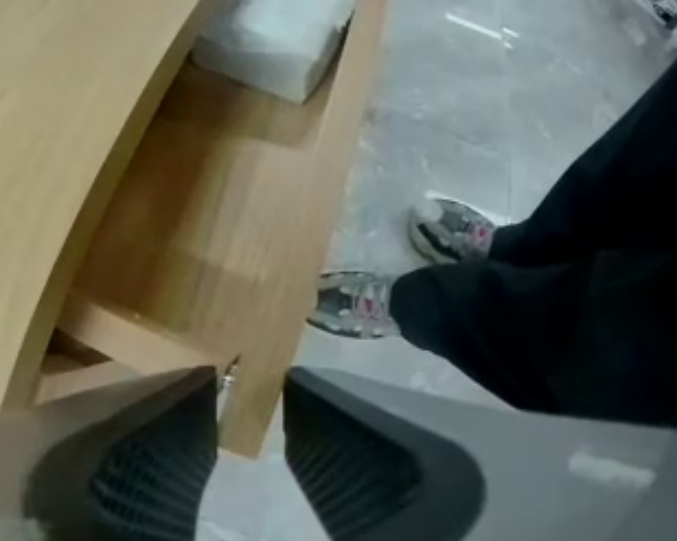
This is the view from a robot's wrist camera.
Q: How much distance separates the camera from pixel (200, 196)? I need it in inches. Just the number.
A: 6.6
Q: Is pixel (23, 263) more than 6 inches from where the picture was taken?
A: nope
Q: I'd like the distance from the camera to pixel (196, 163). I need it in inches. Just the number.
A: 6.7
Q: Estimate, in the real 3D scene, the distance from pixel (193, 334) to pixel (200, 196). I need it in inches. Just the number.
A: 3.0
Q: Depth to pixel (104, 95), please. I need it in inches. Just the number.
A: 3.4
Q: Work out how far pixel (531, 128) is from the camera's viewpoint. I need it in inches. Just the number.
A: 28.5
Q: From this vantage point, how far off is pixel (193, 334)? I need it in inches. Just the number.
A: 6.2
